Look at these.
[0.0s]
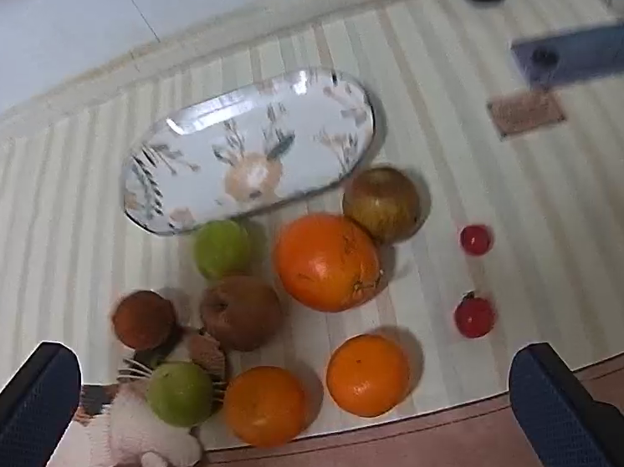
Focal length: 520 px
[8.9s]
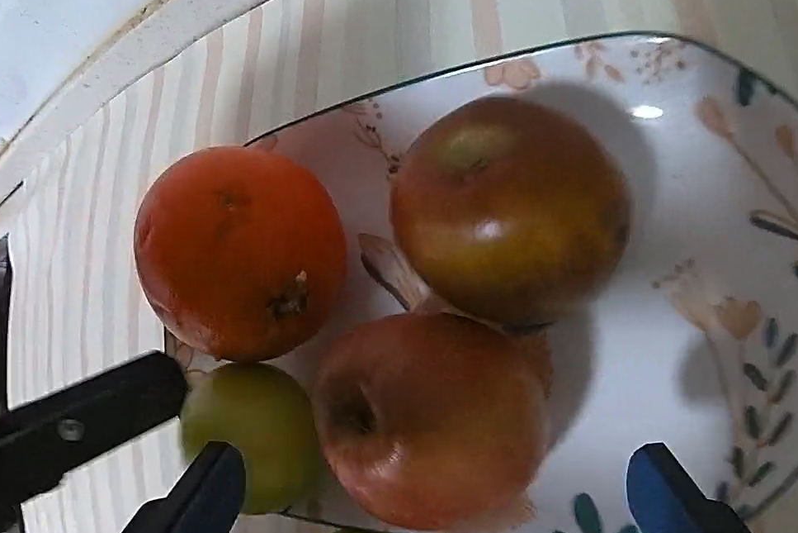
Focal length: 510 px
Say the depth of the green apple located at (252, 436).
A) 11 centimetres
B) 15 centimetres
B) 15 centimetres
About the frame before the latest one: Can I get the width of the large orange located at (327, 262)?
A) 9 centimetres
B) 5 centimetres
A) 9 centimetres
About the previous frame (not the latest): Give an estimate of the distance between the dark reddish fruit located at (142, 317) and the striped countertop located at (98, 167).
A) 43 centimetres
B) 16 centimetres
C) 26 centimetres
C) 26 centimetres
